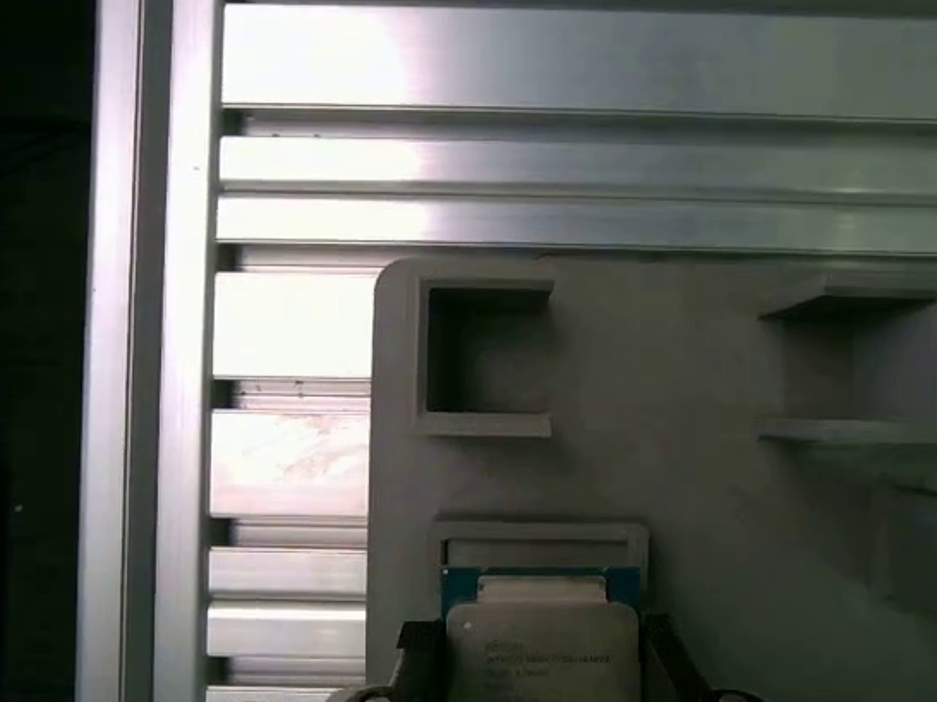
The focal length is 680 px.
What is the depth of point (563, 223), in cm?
19.9
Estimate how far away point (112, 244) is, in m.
0.197
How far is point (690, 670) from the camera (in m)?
0.132
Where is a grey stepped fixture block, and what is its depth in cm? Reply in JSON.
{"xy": [870, 375], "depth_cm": 18.0}
